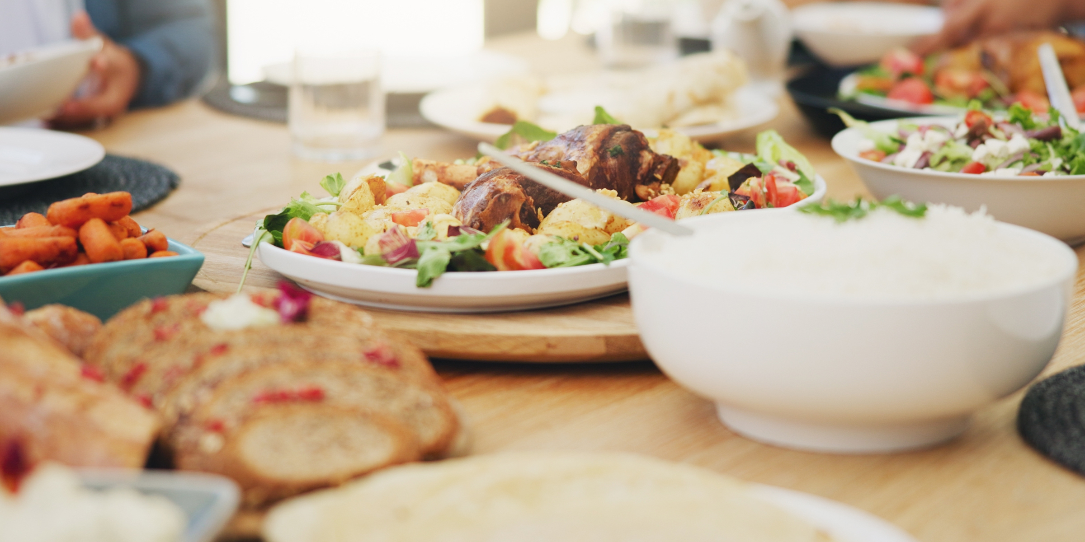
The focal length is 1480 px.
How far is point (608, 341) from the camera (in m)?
0.759
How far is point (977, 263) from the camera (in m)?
0.652
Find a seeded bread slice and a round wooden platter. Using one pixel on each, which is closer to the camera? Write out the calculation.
Seeded bread slice: at (327, 391), depth ~ 62.1 cm
Round wooden platter: at (453, 329), depth ~ 76.6 cm
Compare the depths: 62.1 < 76.6
Answer: seeded bread slice
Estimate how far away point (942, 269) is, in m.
0.644
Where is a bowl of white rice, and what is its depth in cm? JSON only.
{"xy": [851, 322], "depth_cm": 62.3}
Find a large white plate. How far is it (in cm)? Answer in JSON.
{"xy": [478, 103], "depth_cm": 137.0}
